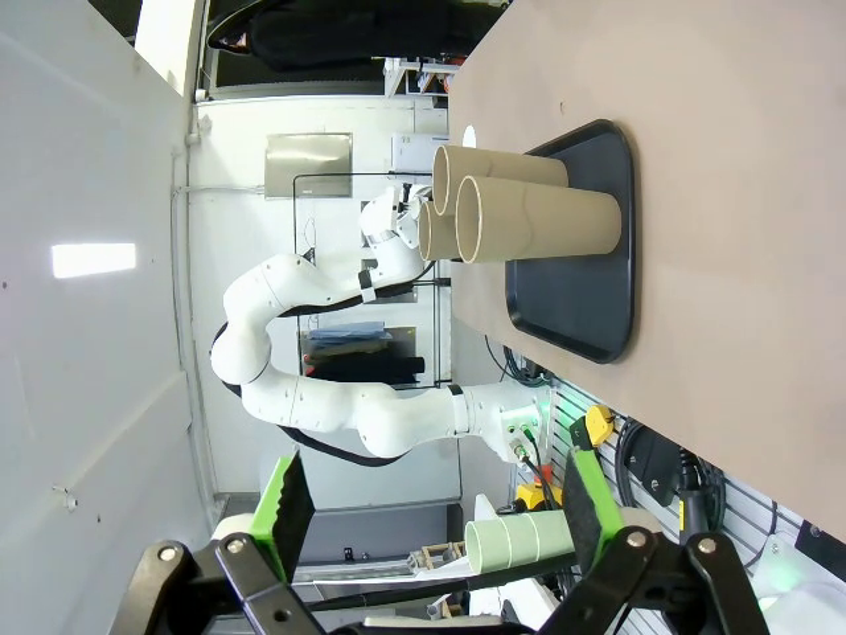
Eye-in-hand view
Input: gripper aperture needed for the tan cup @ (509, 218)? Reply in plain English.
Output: It's about 0.070 m across.
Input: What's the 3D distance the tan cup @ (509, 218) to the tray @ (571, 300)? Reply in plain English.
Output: I get 0.195 m.
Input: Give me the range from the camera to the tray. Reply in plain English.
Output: It's roughly 0.576 m from the lens.
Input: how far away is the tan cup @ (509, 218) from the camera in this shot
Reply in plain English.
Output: Roughly 0.424 m from the viewpoint.
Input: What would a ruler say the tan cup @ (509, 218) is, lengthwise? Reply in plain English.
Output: Best guess, 0.172 m.
